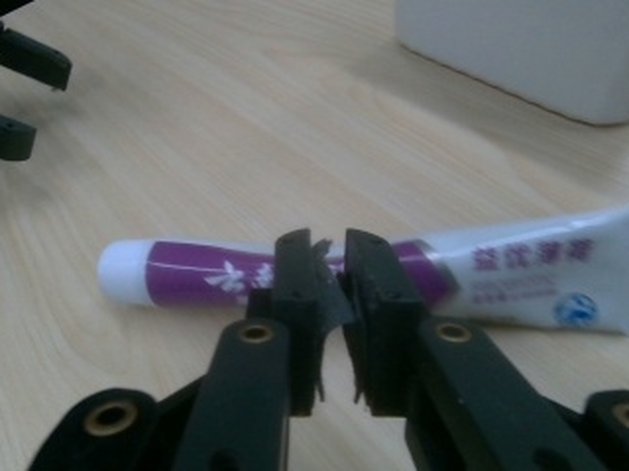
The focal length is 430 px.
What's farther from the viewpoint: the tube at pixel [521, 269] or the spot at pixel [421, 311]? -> tube at pixel [521, 269]
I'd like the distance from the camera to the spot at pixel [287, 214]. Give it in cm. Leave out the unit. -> 20.6
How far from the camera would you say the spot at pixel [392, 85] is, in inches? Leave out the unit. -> 9.9
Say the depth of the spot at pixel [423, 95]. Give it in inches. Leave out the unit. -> 9.5
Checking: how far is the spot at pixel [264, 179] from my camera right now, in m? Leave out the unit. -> 0.222
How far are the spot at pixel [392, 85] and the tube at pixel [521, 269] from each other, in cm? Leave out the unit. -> 14.8
